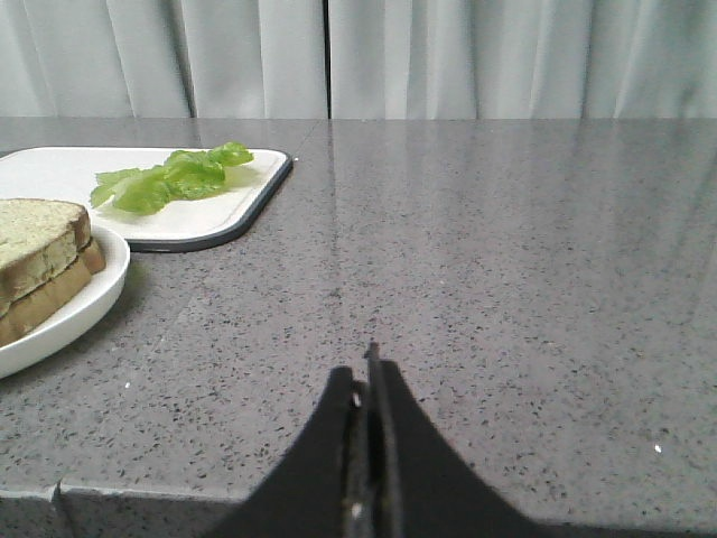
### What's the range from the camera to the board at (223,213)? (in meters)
0.430 m

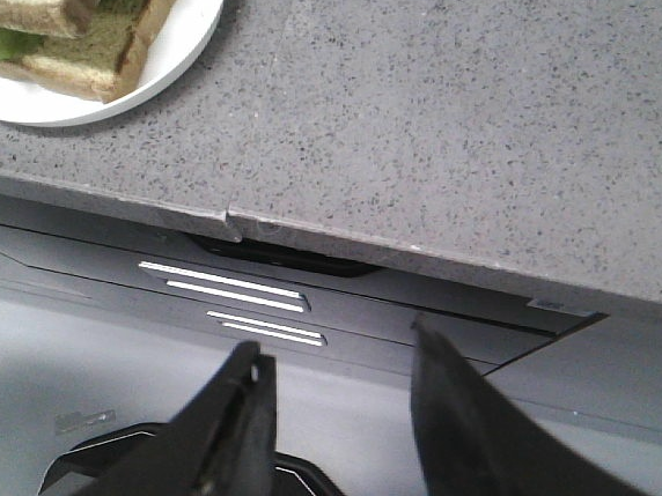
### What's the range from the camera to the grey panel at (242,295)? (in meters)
0.605 m

